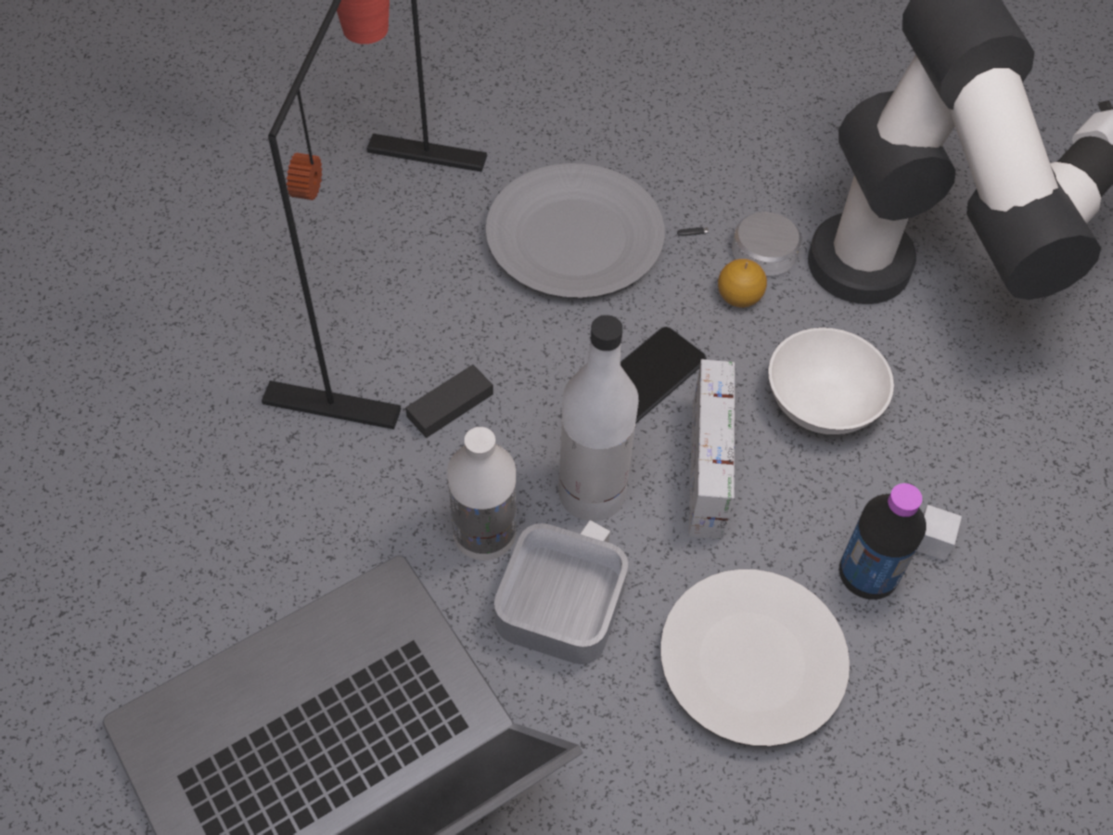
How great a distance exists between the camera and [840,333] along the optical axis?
1.496 m

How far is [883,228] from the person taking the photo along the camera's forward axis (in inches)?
59.32

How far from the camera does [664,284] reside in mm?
1598

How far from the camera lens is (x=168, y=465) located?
4.704ft

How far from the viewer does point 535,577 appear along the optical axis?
53.63 inches

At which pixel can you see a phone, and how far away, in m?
[660, 367], 1.515 m

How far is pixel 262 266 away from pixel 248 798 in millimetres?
681

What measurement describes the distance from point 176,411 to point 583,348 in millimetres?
487

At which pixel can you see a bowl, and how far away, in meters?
(830,380), 1.514 meters

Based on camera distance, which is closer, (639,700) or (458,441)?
(639,700)

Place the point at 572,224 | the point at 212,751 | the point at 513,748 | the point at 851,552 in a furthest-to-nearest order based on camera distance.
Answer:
the point at 572,224, the point at 851,552, the point at 212,751, the point at 513,748

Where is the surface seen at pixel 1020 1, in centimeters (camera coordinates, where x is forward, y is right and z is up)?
(192.5, 70.6, 63.3)

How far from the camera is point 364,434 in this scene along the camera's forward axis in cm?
146.3

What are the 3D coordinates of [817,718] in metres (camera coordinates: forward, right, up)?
(1.263, 0.261, -0.300)

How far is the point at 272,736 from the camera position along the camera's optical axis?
1.249 metres

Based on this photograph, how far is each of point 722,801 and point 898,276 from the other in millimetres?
693

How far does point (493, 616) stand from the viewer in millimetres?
1339

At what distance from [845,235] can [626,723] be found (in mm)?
662

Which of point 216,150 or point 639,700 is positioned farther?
point 216,150
